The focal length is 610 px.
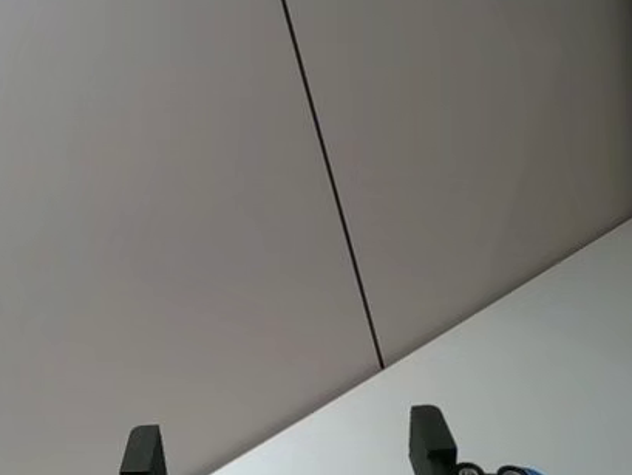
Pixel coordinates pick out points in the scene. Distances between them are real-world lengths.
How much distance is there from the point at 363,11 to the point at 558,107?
0.277 meters

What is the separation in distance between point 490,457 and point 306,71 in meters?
0.346

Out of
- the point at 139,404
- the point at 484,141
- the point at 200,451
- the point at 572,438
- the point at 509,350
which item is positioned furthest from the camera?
the point at 484,141

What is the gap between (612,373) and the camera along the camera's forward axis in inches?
20.77

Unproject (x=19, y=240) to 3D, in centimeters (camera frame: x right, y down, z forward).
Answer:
(-21.9, 0.2, 43.2)

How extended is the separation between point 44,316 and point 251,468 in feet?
0.714

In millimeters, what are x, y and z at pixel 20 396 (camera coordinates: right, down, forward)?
(-226, 122, 450)

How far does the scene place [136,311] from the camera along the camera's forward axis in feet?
1.601

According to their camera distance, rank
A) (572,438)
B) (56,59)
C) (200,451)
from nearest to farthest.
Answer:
1. (56,59)
2. (572,438)
3. (200,451)

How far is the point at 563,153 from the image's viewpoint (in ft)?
2.351

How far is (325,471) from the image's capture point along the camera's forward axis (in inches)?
19.63

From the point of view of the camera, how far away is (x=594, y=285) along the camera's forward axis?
0.666 metres

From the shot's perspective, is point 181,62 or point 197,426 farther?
point 197,426

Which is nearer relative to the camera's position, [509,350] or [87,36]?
[87,36]

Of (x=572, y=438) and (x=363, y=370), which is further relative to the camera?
(x=363, y=370)

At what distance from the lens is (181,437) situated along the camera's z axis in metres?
0.526

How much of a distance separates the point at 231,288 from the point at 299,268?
0.068 metres

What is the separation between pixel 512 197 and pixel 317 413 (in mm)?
320

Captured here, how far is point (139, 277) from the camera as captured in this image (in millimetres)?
485

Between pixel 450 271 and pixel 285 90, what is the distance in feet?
0.882

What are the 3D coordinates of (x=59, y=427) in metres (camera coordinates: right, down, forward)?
(-0.204, 0.151, 0.469)

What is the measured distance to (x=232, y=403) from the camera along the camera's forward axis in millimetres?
547

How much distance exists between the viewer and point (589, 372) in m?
0.537
